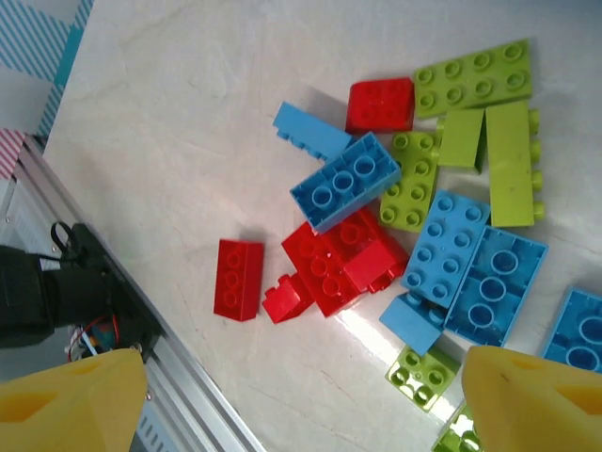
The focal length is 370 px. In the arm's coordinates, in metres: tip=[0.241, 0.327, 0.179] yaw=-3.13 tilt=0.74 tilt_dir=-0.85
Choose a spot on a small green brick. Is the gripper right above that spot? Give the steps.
Small green brick: at (458, 438)
Spot straight below the gripper: (427, 302)
Gap right in the picture ≈ 0.012 m
Gap up in the picture ≈ -0.081 m
Picture right, in the arm's axes = (cos(yaw), sin(yaw)) = (cos(-3.13), sin(-3.13)) = (-1.000, -0.012)
Picture up, in the arm's axes = (-sin(yaw), cos(yaw)) = (0.012, -1.000)
Move = gap right × picture right + gap up × picture up = 0.012 × (-1.000, -0.012) + (-0.081) × (0.012, -1.000) = (-0.013, 0.081) m
New position = tip + move = (0.241, 0.327) + (-0.013, 0.081) = (0.228, 0.408) m
Distance to move = √((-0.013)² + 0.081²) = 0.082 m
Lined up (within 0.02 m)? 0.082 ≥ 0.02, so no
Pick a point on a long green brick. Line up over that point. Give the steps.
Long green brick: at (513, 122)
Spot straight below the gripper: (427, 302)
Gap right in the picture ≈ 0.049 m
Gap up in the picture ≈ 0.094 m
Picture right, in the arm's axes = (cos(yaw), sin(yaw)) = (cos(-3.13), sin(-3.13)) = (-1.000, -0.012)
Picture up, in the arm's axes = (-sin(yaw), cos(yaw)) = (0.012, -1.000)
Move = gap right × picture right + gap up × picture up = 0.049 × (-1.000, -0.012) + 0.094 × (0.012, -1.000) = (-0.048, -0.095) m
New position = tip + move = (0.241, 0.327) + (-0.048, -0.095) = (0.193, 0.232) m
Distance to move = √((-0.048)² + (-0.095)²) = 0.106 m
Lined up before moving (within 0.02 m)? 0.106 ≥ 0.02, so no
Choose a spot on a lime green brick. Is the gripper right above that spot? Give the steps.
Lime green brick: at (492, 75)
Spot straight below the gripper: (427, 302)
Gap right in the picture ≈ 0.041 m
Gap up in the picture ≈ 0.132 m
Picture right, in the arm's axes = (cos(yaw), sin(yaw)) = (cos(-3.13), sin(-3.13)) = (-1.000, -0.012)
Picture up, in the arm's axes = (-sin(yaw), cos(yaw)) = (0.012, -1.000)
Move = gap right × picture right + gap up × picture up = 0.041 × (-1.000, -0.012) + 0.132 × (0.012, -1.000) = (-0.039, -0.132) m
New position = tip + move = (0.241, 0.327) + (-0.039, -0.132) = (0.202, 0.195) m
Distance to move = √((-0.039)² + (-0.132)²) = 0.138 m
Lined up (within 0.02 m)? 0.138 ≥ 0.02, so no
